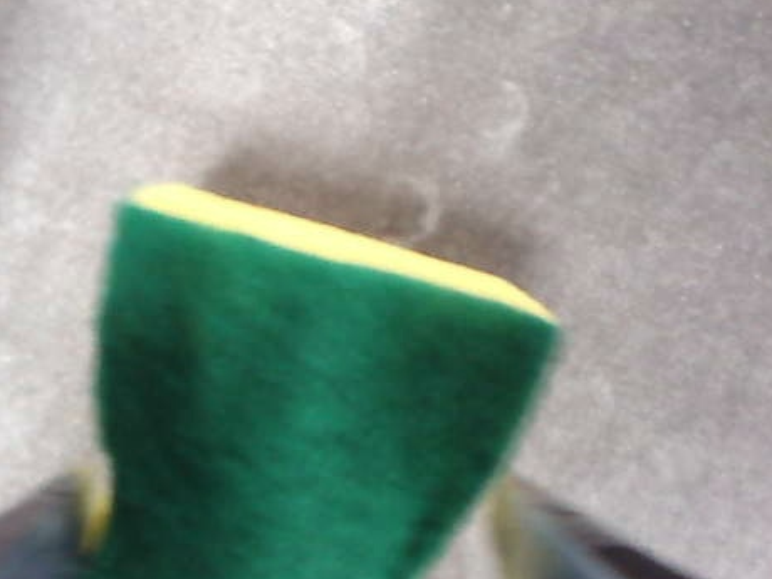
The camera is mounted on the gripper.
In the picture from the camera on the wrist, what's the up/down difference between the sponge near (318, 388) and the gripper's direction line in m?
Up: 0.027 meters
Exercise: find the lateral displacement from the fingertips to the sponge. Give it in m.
Right: 0.004 meters
